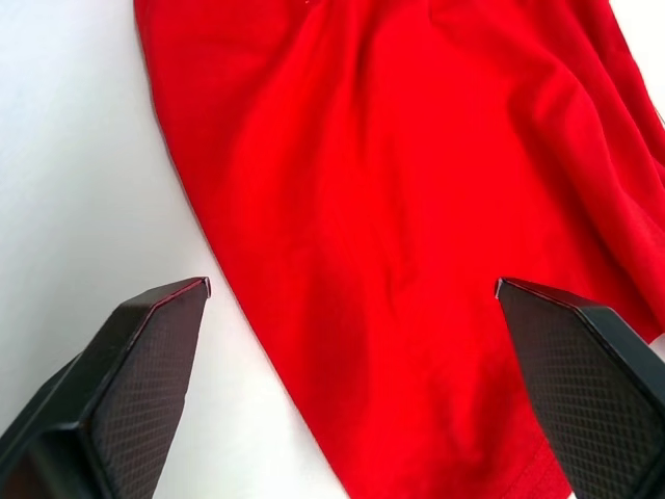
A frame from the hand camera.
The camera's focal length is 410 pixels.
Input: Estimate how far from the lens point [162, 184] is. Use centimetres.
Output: 16 cm.
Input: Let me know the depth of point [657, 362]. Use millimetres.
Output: 60 mm.
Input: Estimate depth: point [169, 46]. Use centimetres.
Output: 17 cm.
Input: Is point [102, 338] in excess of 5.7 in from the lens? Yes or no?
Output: No.
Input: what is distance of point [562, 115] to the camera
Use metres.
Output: 0.20 m.
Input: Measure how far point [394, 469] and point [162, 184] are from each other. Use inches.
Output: 6 in.
